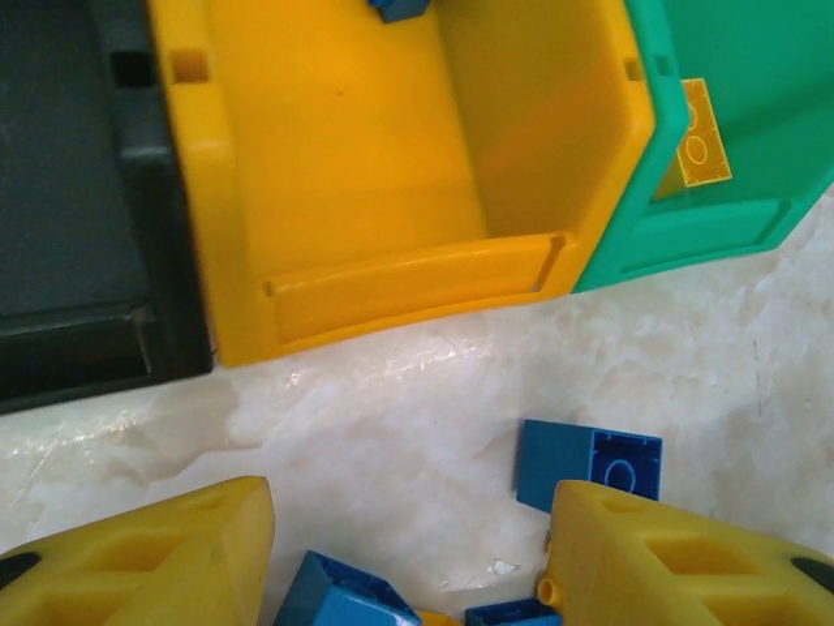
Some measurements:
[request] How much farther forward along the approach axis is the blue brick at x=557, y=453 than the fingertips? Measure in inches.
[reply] 2.9 inches
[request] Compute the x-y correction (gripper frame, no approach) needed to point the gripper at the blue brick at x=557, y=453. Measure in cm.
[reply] 5.2 centimeters to the right, then 5.1 centimeters down
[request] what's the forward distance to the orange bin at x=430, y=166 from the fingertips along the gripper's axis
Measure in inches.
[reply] 5.3 inches
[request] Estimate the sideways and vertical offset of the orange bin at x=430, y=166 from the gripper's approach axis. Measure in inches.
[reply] 0.3 inches to the right, then 1.5 inches up
